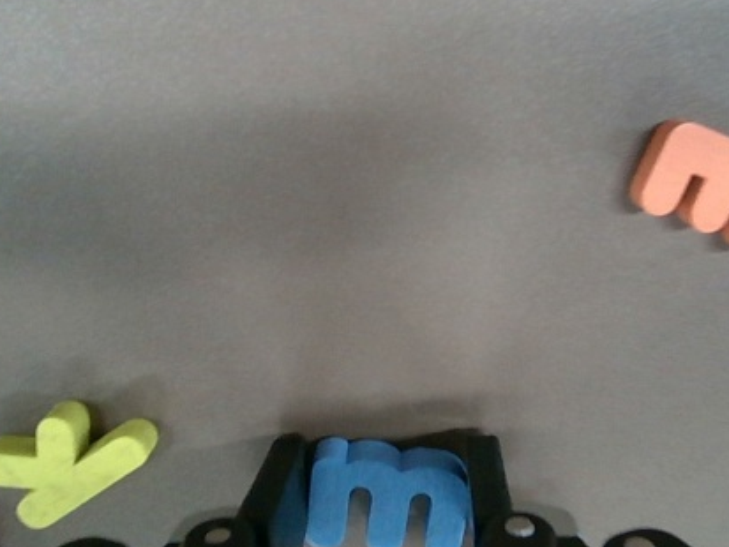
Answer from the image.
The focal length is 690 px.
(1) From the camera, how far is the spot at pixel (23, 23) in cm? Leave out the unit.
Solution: 13.7
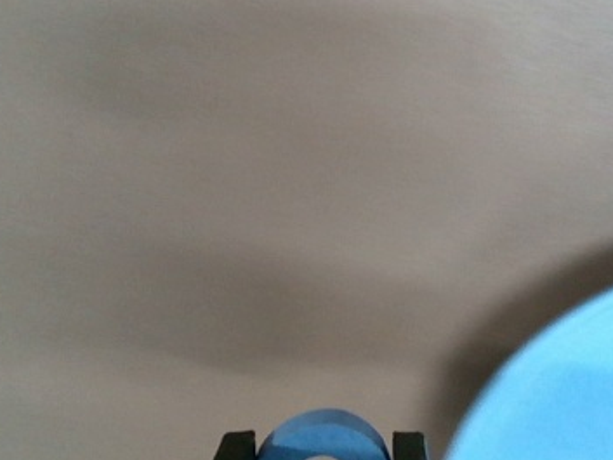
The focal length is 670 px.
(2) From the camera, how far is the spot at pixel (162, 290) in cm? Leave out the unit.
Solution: 23.5
